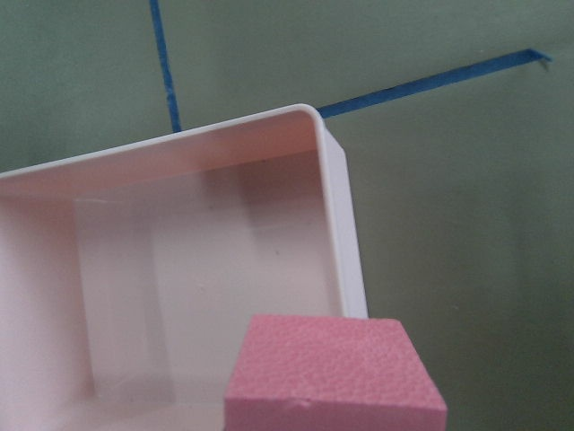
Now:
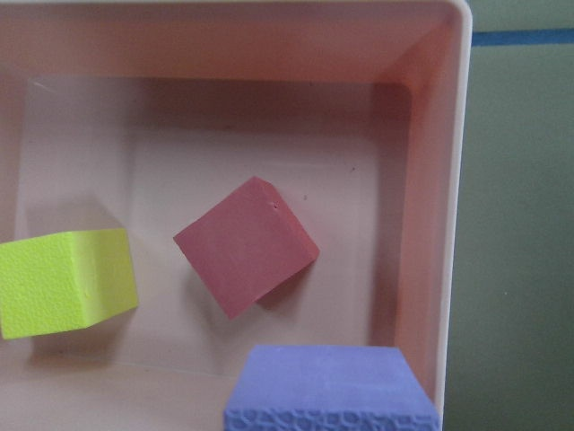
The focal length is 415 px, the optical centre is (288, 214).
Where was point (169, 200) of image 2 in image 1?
[183, 271]
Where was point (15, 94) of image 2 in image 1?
[63, 214]
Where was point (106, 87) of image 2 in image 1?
[123, 193]
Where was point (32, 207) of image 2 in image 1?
[92, 295]
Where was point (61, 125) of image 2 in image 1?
[98, 229]
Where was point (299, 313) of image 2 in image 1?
hidden
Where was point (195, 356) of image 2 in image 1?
hidden
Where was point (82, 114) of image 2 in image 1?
[110, 217]
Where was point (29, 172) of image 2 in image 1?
[84, 269]
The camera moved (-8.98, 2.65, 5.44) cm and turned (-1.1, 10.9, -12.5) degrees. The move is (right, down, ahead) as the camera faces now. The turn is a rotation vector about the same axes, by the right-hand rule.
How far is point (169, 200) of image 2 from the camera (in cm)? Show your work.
Match in image 1: (183, 271)
Lens distortion: small
Without the rotation = (183, 271) rotated by (1.1, -10.9, 12.5) degrees = (85, 232)
Disparity in x = 85 − 169 = -84 px
Pixels from centre = 85 − 288 = -203 px
Depth = (focal length × move right − pixels from centre × move ahead) ÷ disparity = (415 × (-8.98) − (-203) × 5.44) ÷ (-84) = (-3726.7 − (-1104.32)) ÷ (-84) = -2622.38 ÷ (-84) = 31.2 cm
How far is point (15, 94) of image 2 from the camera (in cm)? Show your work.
Match in image 1: (63, 214)
Lens distortion: small
Without the rotation = (63, 214) rotated by (1.1, -10.9, 12.5) degrees = (-45, 141)
Disparity in x = -45 − 15 = -60 px
Pixels from centre = -45 − 288 = -333 px
Depth = (focal length × move right − pixels from centre × move ahead) ÷ disparity = (415 × (-8.98) − (-333) × 5.44) ÷ (-60) = (-3726.7 − (-1811.52)) ÷ (-60) = -1915.18 ÷ (-60) = 31.9 cm
